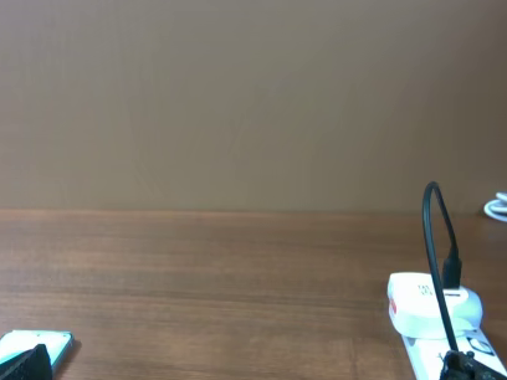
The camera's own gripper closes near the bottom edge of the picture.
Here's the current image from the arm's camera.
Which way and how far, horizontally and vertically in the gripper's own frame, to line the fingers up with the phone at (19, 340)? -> Left by 8.3 inches, down by 7.2 inches
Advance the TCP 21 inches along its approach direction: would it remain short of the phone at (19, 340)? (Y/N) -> N
